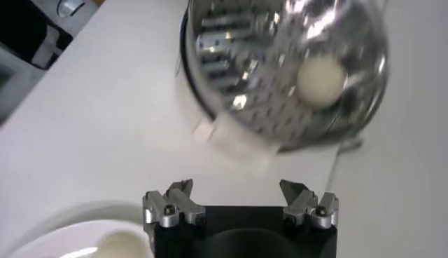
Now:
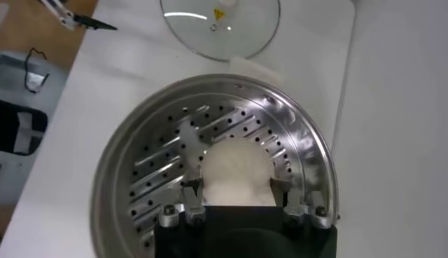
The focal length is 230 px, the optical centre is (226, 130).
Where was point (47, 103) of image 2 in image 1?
[75, 26]
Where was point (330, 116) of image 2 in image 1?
hidden
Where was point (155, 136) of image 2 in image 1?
out of view
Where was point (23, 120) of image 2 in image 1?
[50, 34]
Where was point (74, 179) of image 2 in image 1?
[123, 44]
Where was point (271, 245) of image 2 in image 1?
on the gripper
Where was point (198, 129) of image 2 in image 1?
out of view
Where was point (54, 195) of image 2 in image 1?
[101, 52]
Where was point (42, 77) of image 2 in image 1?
[76, 4]
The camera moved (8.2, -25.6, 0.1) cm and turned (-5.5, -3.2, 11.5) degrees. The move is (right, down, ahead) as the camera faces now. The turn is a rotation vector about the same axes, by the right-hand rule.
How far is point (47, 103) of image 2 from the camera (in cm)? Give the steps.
Same point in image 1: (75, 26)
Lens distortion: small
Corrected for the turn = (75, 26) rotated by (5.5, 3.2, -11.5) degrees = (67, 35)
Parallax in y = 35 - 103 = -68 px
Pixels from centre = 35 - 130 = -95 px
Depth = (focal length × move down - pixels from centre × move ahead) / parallax = (230 × (-25.6) - (-95) × 0.1) / (-68) = (-5888 - (-9.5)) / (-68) = -5878.5 / (-68) = 86.4 cm
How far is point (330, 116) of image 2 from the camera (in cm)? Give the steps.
Same point in image 1: hidden, so can't triangulate
Estimated depth ≈ 57.7 cm
